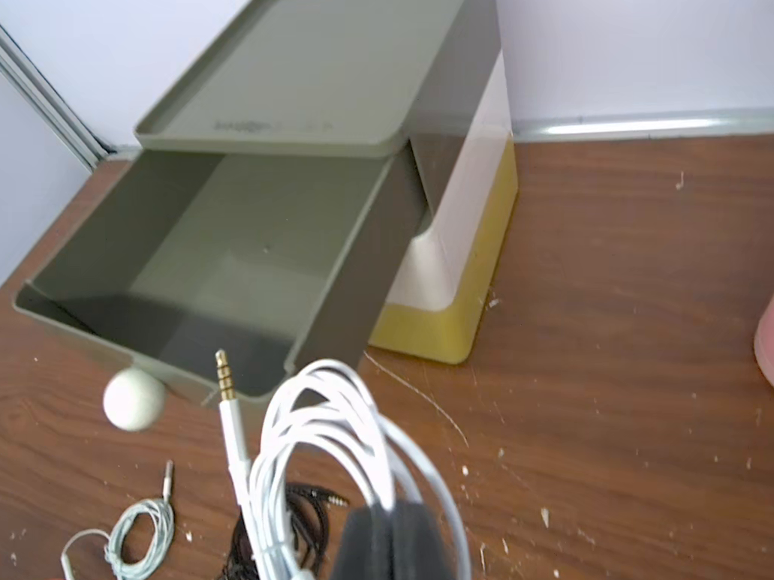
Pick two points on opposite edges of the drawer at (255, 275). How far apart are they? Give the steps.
Real span ≈ 21.4 cm
Edges: (33, 278), (395, 274)
Span in pixels = √((395 − 33)² + (278 − 274)²) = 362 px
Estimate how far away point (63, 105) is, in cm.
75.9
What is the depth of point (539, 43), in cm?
47.9
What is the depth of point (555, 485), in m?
0.336
